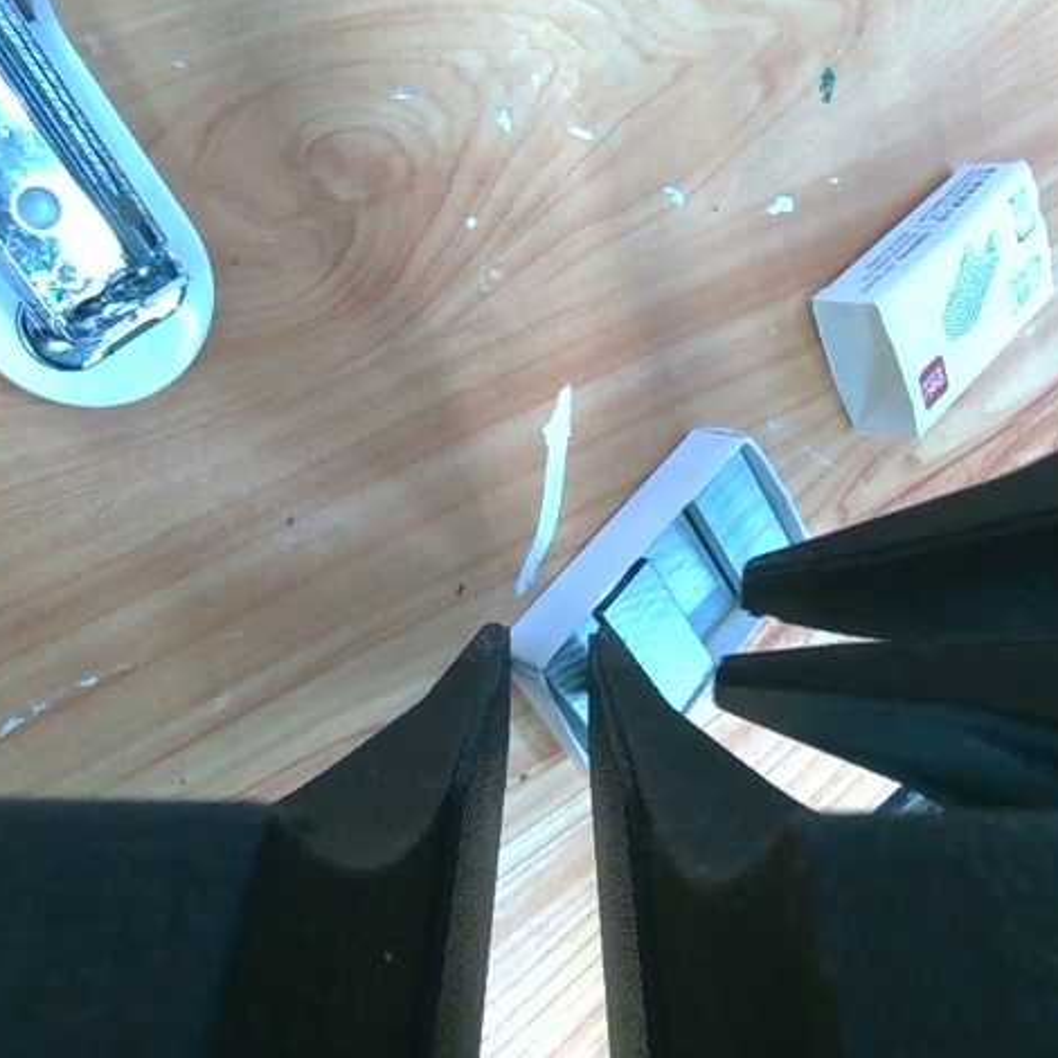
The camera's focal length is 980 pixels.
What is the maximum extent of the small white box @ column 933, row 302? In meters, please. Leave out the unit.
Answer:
0.056
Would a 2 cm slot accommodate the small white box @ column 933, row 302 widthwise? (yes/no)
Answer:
No
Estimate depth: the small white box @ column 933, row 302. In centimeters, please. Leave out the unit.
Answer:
18.2
